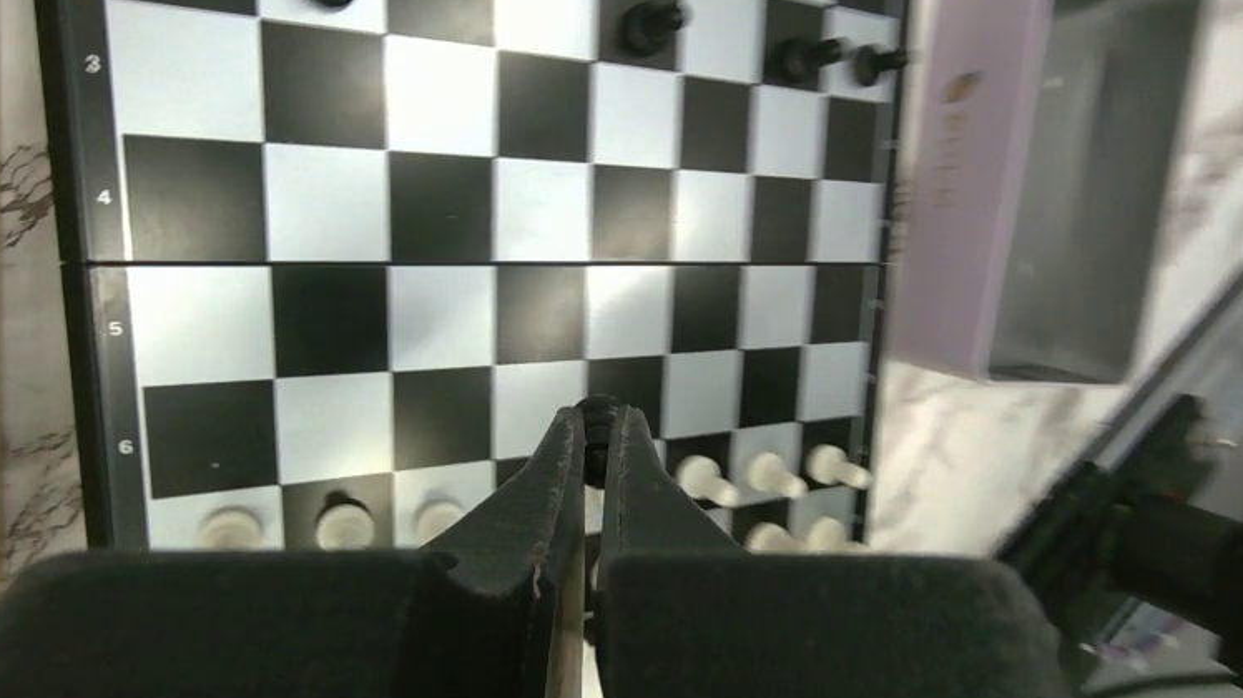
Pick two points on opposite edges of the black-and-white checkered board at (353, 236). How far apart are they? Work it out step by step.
Physical size ≈ 27.0 cm
Edges: (63, 236), (883, 236)
Size in the image = 883 − 63 = 820 px
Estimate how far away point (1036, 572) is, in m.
0.403
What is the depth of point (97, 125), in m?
0.175
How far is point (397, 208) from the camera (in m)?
0.209
